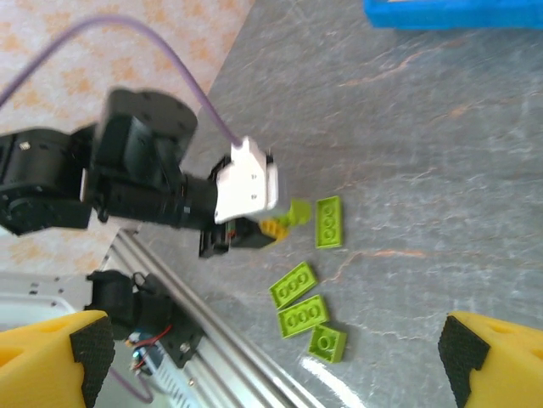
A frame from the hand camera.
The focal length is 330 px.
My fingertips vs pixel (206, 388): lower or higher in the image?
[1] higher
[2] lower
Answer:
1
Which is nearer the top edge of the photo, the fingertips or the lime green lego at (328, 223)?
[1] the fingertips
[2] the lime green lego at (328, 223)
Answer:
2
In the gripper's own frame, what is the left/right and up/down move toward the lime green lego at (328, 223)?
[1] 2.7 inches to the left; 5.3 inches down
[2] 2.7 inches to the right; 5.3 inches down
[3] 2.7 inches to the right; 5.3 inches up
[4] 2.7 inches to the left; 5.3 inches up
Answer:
2
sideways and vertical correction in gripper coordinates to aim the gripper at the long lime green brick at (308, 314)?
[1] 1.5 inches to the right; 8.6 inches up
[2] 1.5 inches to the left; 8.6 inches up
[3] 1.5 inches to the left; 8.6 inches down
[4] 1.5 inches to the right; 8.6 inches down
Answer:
4
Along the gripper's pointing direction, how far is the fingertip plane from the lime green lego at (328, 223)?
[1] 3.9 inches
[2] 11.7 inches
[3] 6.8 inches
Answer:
2
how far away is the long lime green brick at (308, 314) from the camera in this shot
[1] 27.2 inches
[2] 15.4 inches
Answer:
2
